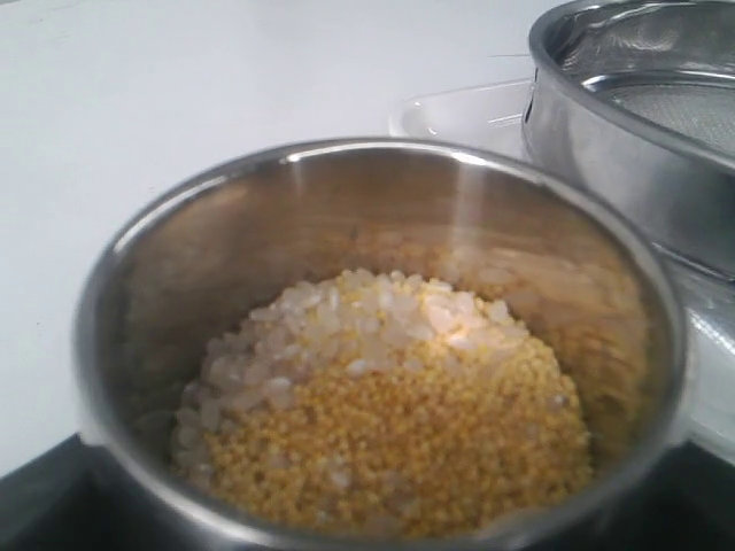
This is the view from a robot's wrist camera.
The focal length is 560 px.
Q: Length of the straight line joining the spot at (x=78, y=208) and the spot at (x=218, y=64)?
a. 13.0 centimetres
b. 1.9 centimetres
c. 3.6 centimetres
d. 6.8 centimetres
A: a
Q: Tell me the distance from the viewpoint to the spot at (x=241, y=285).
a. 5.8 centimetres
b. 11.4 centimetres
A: b
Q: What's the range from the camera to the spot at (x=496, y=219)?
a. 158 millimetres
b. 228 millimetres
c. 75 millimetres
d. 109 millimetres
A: d
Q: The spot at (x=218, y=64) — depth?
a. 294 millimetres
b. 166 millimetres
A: a
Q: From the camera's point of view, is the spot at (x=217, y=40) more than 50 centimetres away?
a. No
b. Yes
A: a
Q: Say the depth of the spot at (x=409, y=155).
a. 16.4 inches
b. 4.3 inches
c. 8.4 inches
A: b
